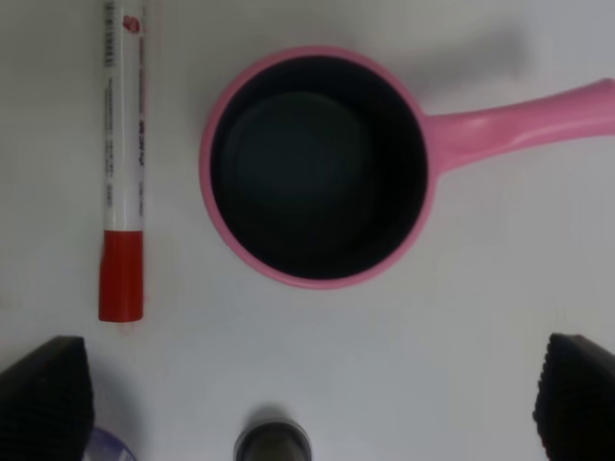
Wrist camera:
Prompt: How far is the handle at (519, 119) from where the fingertips are? Use a full sentence.
Response: The gap between the jaw tips and the handle at (519, 119) is about 13.6 cm.

